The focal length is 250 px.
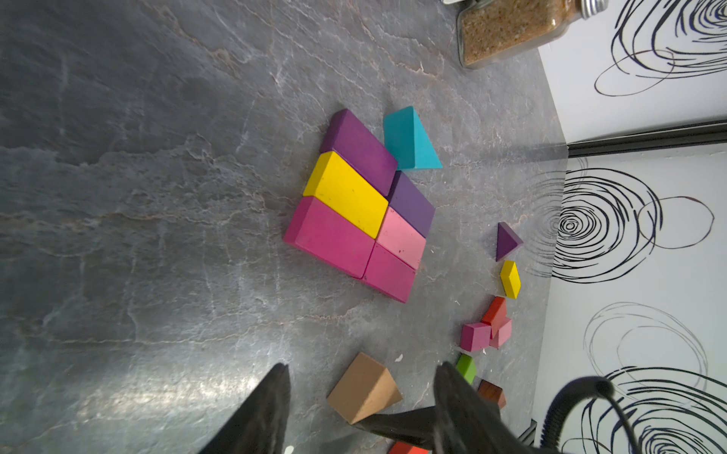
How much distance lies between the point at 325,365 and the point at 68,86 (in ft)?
0.605

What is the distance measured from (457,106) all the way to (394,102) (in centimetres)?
11.1

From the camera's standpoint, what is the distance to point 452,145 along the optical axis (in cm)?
28.2

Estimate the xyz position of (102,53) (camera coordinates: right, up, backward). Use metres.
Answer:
(-0.099, 0.063, -0.097)

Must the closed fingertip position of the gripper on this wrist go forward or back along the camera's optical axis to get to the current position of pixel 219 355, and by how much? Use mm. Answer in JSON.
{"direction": "forward", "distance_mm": 38}

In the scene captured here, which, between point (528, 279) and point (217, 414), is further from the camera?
point (528, 279)

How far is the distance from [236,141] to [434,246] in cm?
20.7

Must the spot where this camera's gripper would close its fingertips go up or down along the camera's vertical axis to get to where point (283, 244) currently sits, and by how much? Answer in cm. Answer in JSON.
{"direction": "up", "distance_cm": 4.2}

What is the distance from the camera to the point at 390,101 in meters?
0.209

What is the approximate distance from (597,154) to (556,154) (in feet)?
0.710

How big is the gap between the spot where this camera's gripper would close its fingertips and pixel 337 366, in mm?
106

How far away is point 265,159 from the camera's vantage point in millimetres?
142

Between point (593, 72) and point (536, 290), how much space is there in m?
0.461

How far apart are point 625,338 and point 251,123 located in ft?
2.908

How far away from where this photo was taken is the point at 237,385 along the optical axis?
141mm

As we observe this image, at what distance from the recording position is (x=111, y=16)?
9.8 cm

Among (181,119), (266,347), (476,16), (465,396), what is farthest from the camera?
(476,16)

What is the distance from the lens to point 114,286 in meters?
0.104

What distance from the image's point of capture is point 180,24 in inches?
4.44

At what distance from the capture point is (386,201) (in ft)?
0.631

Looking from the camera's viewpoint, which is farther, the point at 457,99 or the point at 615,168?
the point at 615,168

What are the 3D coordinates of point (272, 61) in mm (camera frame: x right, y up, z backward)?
(-49, 87, -141)

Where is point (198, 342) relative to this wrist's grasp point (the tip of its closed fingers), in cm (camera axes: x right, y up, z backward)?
(-8.1, -0.2, -3.1)

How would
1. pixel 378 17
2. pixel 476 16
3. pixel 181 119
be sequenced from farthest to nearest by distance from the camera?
pixel 476 16 > pixel 378 17 > pixel 181 119

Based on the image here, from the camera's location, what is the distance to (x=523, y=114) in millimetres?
440

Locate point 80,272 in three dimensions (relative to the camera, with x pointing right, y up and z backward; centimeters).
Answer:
(-10.8, -1.5, -9.7)

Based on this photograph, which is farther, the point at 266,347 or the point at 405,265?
the point at 405,265
